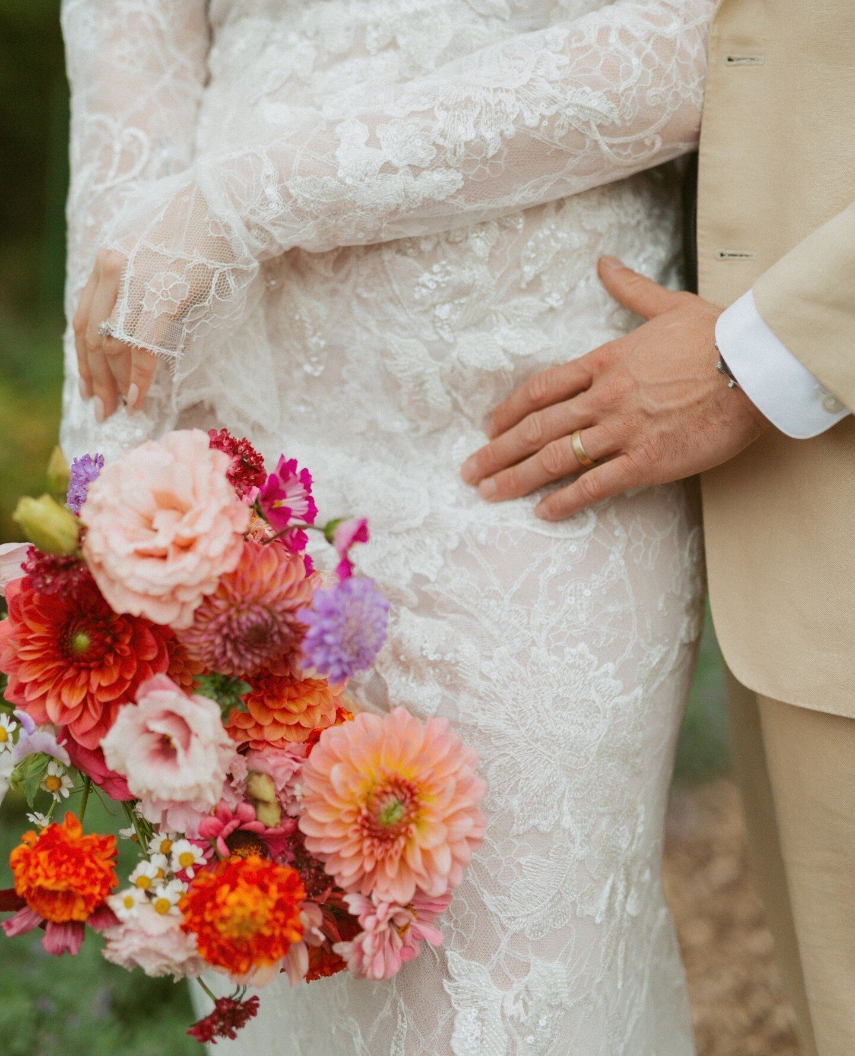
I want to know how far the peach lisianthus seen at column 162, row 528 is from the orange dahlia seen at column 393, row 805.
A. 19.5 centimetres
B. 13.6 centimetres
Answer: A
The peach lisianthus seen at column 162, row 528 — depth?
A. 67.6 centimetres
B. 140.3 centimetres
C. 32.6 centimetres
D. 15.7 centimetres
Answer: A
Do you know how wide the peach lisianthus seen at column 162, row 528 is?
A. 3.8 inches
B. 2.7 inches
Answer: A
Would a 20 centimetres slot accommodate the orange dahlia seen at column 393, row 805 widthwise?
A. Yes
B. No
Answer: A
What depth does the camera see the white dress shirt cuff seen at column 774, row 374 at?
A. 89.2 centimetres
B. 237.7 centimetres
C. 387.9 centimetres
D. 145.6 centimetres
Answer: A
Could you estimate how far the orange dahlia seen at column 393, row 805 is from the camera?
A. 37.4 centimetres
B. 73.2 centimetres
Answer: B
